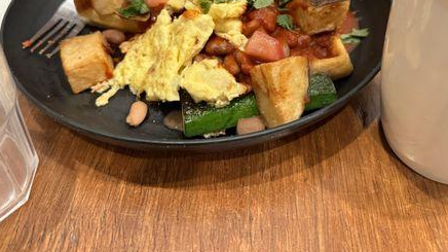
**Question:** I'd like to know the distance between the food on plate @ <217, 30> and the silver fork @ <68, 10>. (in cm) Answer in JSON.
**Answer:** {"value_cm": 11.8}

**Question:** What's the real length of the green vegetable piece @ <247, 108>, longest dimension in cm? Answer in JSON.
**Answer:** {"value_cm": 9.3}

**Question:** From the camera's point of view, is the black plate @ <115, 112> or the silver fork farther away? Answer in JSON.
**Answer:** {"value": "silver fork"}

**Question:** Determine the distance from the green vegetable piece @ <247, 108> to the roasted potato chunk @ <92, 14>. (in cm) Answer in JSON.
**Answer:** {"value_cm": 14.3}

